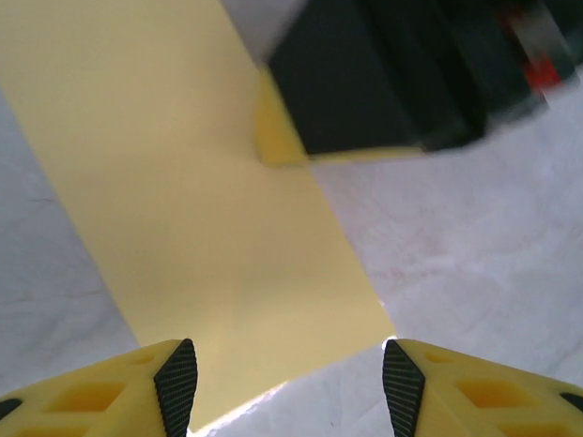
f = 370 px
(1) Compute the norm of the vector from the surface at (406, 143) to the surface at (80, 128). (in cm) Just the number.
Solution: 13.4
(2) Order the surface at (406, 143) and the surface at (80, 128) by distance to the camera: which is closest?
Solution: surface at (406, 143)
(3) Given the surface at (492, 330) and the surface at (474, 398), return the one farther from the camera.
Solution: surface at (492, 330)
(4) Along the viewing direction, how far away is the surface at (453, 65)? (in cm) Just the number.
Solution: 10.0
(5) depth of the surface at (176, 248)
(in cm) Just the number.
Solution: 16.4
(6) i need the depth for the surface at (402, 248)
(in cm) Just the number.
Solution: 20.3
